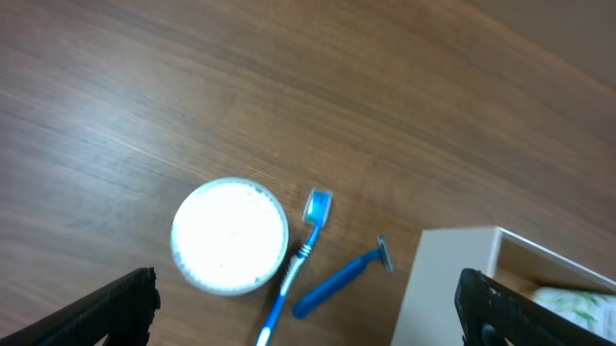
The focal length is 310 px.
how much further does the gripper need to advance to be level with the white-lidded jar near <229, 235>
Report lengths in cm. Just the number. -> 11.0
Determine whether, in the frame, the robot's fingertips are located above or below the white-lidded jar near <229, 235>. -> below
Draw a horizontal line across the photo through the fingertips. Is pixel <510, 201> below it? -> no
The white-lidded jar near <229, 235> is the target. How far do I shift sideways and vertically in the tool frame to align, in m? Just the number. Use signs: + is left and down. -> [+0.057, +0.066]
